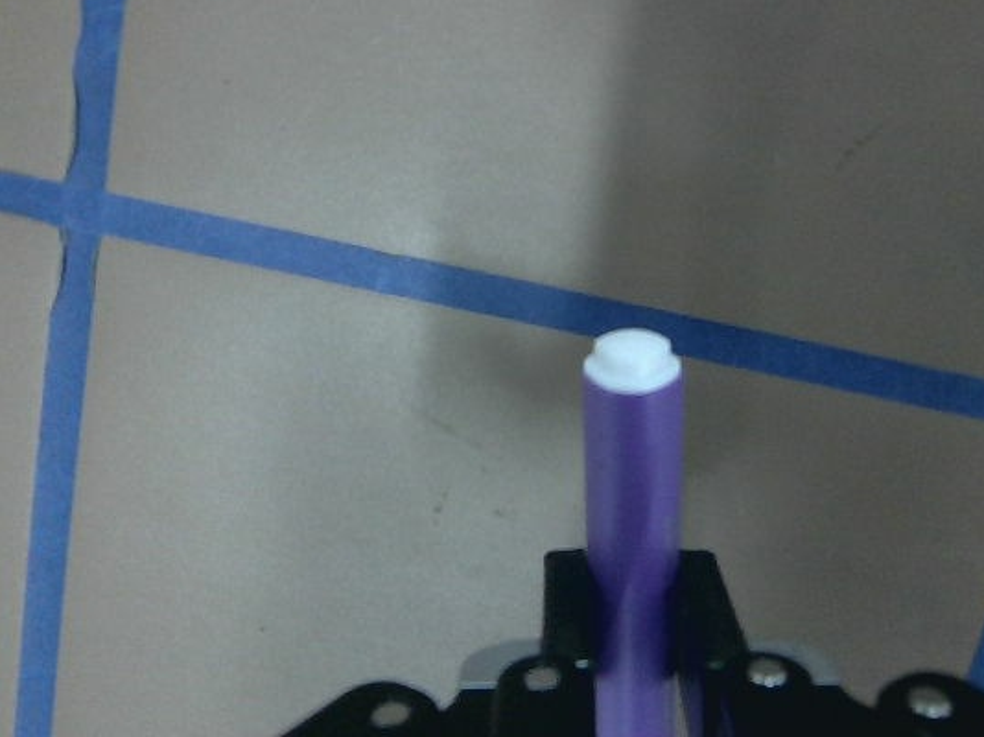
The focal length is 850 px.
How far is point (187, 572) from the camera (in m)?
0.216
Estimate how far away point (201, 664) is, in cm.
22.2
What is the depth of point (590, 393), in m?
0.143
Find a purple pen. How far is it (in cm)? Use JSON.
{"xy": [629, 369], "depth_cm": 13.9}
